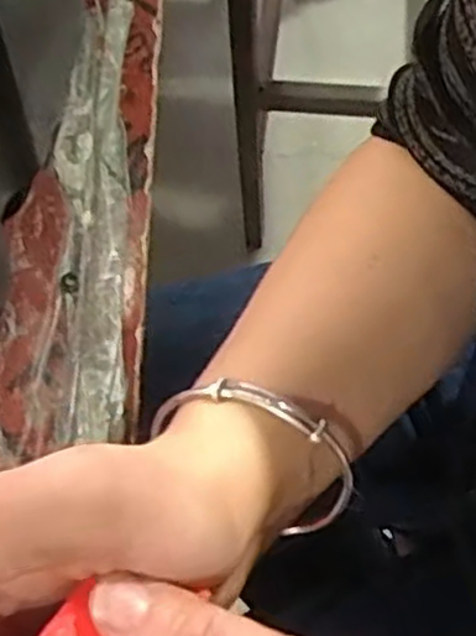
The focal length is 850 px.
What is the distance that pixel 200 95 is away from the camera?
151.9cm

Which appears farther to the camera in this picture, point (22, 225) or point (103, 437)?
point (22, 225)

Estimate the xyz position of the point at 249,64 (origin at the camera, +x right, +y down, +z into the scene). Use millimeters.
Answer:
(12, -268, 939)

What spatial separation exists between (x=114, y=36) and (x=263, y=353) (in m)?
0.273

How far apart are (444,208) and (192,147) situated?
1278 millimetres

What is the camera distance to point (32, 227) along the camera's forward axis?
16.66 inches

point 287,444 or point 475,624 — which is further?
point 475,624

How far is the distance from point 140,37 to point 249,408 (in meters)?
0.296

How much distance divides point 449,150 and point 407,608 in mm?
257

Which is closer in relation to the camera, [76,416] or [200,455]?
[200,455]

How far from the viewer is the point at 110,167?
43.6 centimetres

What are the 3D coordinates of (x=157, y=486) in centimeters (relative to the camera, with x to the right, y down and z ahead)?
(-1.9, 4.0, 19.9)

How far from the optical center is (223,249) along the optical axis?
53.64 inches

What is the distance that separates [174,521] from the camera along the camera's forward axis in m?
0.199

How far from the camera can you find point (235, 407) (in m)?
0.245

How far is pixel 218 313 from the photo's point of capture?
52.8 cm

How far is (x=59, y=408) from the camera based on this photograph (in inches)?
14.69

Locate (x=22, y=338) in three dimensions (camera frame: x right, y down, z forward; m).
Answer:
(-0.100, 0.010, 0.394)

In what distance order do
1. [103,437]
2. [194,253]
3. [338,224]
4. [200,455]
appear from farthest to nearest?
[194,253]
[103,437]
[338,224]
[200,455]

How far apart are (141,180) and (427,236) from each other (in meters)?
0.172

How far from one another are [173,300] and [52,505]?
361 millimetres

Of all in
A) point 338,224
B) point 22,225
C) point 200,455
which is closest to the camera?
point 200,455

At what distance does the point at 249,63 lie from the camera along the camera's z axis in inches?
36.84
